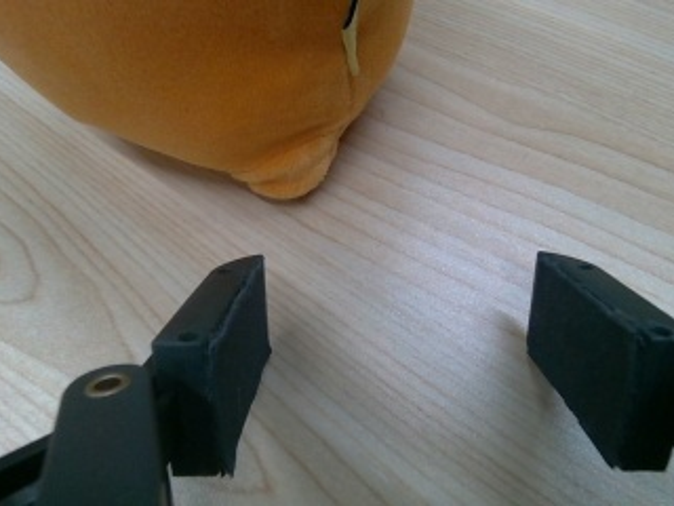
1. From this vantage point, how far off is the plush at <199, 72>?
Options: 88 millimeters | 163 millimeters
88 millimeters
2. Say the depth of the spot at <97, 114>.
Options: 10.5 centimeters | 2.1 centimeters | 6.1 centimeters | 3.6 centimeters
10.5 centimeters
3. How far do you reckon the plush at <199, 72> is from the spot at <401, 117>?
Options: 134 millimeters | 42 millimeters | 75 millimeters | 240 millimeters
75 millimeters
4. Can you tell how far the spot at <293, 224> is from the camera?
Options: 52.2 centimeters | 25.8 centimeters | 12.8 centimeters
12.8 centimeters
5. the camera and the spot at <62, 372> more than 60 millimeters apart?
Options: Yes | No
Yes
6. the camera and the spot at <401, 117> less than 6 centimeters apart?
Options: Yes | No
No
